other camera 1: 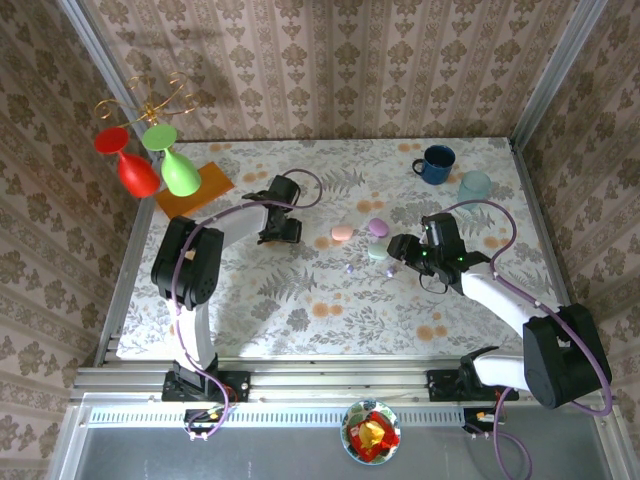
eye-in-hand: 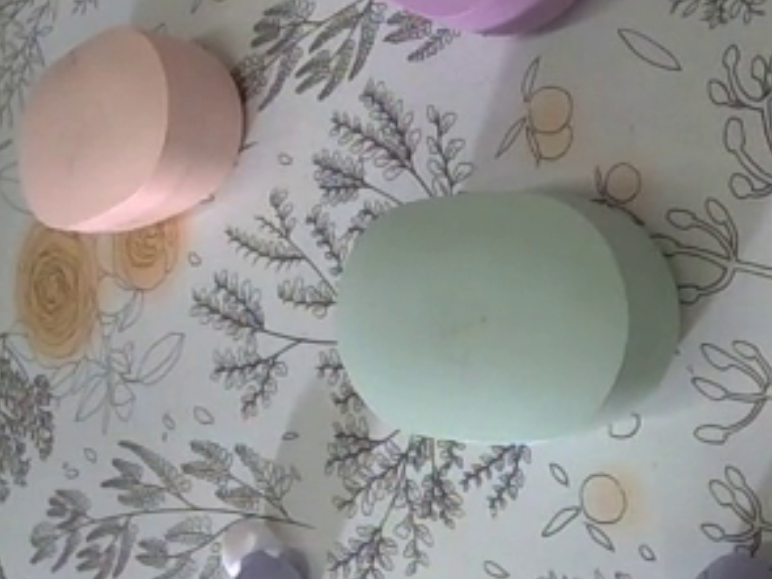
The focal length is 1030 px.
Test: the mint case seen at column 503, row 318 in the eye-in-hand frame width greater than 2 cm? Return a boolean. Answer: True
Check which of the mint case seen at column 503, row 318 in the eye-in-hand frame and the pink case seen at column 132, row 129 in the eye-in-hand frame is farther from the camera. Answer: The pink case is the more distant one.
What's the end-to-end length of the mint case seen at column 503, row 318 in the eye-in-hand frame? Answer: It's about 6.0 cm long.
